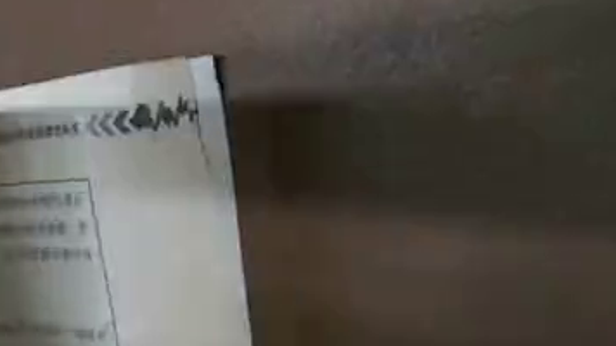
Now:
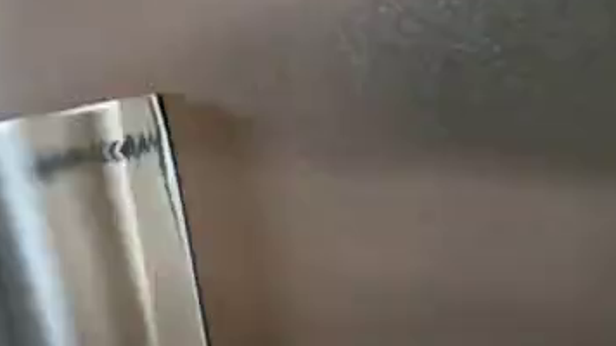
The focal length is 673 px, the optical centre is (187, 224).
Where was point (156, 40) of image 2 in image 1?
out of view
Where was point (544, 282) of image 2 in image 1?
out of view
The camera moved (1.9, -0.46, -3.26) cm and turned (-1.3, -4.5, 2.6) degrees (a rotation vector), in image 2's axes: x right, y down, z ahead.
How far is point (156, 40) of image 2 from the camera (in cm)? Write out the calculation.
Match in image 1: out of view, so can't triangulate
Depth: about 15.4 cm
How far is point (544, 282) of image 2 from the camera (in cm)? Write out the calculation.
Match in image 1: out of view, so can't triangulate
Depth: about 9.6 cm
